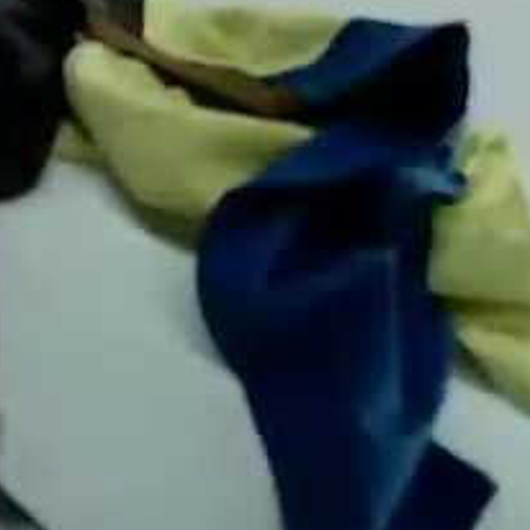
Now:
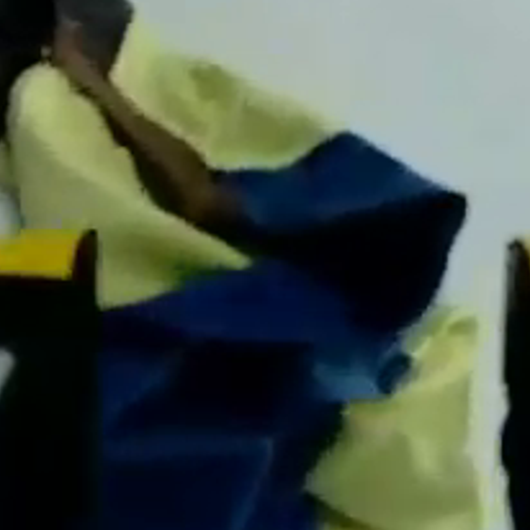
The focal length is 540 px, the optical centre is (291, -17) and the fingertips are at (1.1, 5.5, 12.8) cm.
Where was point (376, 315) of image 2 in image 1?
[427, 128]
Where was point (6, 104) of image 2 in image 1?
[63, 85]
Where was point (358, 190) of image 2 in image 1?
[381, 49]
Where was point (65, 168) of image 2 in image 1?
[142, 112]
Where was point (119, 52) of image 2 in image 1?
[144, 16]
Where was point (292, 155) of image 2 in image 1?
[320, 48]
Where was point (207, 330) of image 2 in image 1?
[313, 180]
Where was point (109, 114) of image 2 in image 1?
[156, 65]
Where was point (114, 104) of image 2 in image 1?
[156, 57]
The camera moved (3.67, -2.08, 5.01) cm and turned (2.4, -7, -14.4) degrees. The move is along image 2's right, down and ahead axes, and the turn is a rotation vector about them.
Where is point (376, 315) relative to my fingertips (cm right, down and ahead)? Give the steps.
Same point in image 1: (427, 128)
Lens distortion: too large to triangulate
Depth by eye: about 14.6 cm
Right of the camera: about 2.7 cm
Down from the camera: about 10.5 cm
Offset = (right, down, depth) - fingertips = (2.7, 10.5, 14.6) - (1.1, 5.5, 12.8) = (1.6, 5.0, 1.8) cm
If I closed now, would that point be between the fingertips? no
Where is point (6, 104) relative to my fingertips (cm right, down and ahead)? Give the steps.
Same point in image 1: (63, 85)
Lens distortion: too large to triangulate
Depth by eye: about 23.3 cm
Right of the camera: about -13.9 cm
Down from the camera: about 5.9 cm
Offset = (right, down, depth) - fingertips = (-13.9, 5.9, 23.3) - (1.1, 5.5, 12.8) = (-15.0, 0.4, 10.5) cm
If I closed now, would that point be between the fingertips? no
